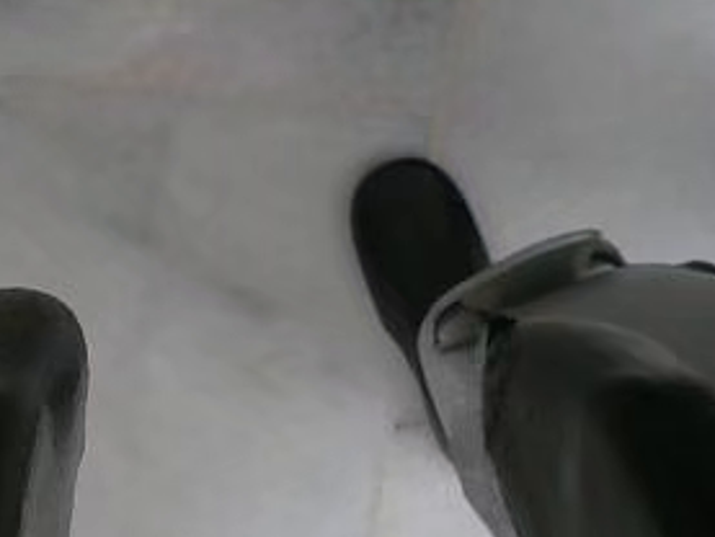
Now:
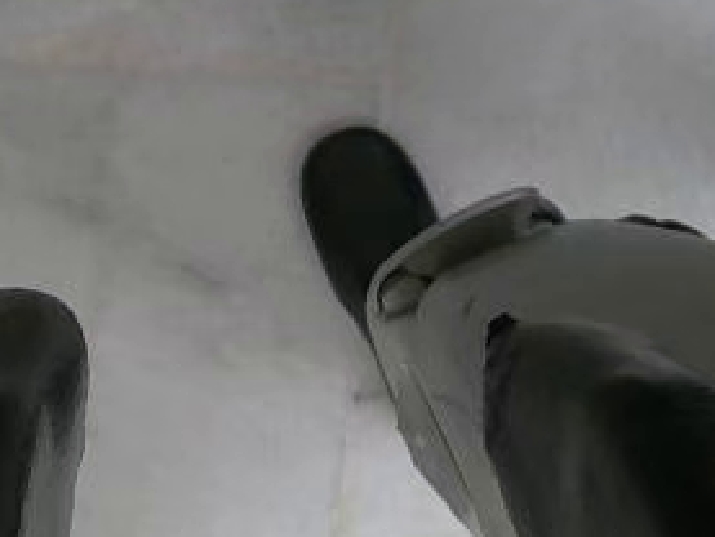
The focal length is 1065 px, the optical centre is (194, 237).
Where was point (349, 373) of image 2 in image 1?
[392, 401]
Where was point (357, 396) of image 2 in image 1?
[398, 425]
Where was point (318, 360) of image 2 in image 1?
[361, 388]
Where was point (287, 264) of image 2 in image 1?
[334, 291]
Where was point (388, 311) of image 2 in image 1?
[443, 345]
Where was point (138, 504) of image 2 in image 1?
[174, 526]
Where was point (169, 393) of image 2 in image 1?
[210, 416]
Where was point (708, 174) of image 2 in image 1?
out of view
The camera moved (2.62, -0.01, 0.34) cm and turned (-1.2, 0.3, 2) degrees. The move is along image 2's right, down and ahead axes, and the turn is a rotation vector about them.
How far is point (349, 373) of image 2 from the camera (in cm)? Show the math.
In image 1: (392, 401)
Lens distortion: small
Without the rotation = (392, 401) rotated by (1.2, -0.3, -2) degrees = (391, 371)
Disparity in x = 391 − 349 = 42 px
Pixels from centre = 391 − 194 = 197 px
Depth = (focal length × move right − pixels from centre × move ahead) ÷ disparity = (1065 × 2.62 − 197 × 0.34) ÷ 42 = (2790.3 − 66.98) ÷ 42 = 2723.32 ÷ 42 = 64.8 cm
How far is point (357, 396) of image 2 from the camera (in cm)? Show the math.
In image 1: (398, 425)
Lens distortion: small
Without the rotation = (398, 425) rotated by (1.2, -0.3, -2) degrees = (398, 395)
Disparity in x = 398 − 357 = 41 px
Pixels from centre = 398 − 194 = 204 px
Depth = (focal length × move right − pixels from centre × move ahead) ÷ disparity = (1065 × 2.62 − 204 × 0.34) ÷ 41 = (2790.3 − 69.36) ÷ 41 = 2720.94 ÷ 41 = 66.4 cm
